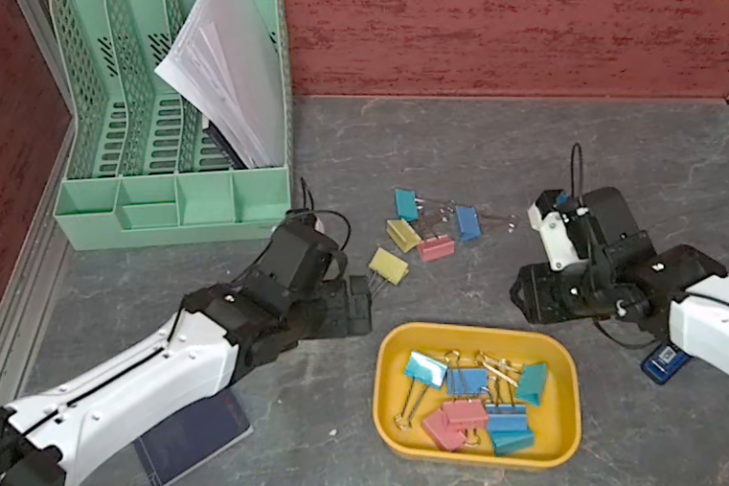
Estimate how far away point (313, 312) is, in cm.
74.1
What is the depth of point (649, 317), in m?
0.609
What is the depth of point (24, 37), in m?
1.100
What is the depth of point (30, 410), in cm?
46.1
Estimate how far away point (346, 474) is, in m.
0.836
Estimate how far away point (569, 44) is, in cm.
117.5
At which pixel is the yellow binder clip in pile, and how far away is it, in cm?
(399, 232), 104.0 cm
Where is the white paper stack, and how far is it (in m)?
(228, 61), 0.961 m
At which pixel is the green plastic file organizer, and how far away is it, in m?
(174, 72), 0.898 m
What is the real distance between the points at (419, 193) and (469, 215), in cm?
9.1
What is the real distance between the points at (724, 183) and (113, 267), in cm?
96.7
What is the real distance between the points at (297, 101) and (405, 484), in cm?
66.3
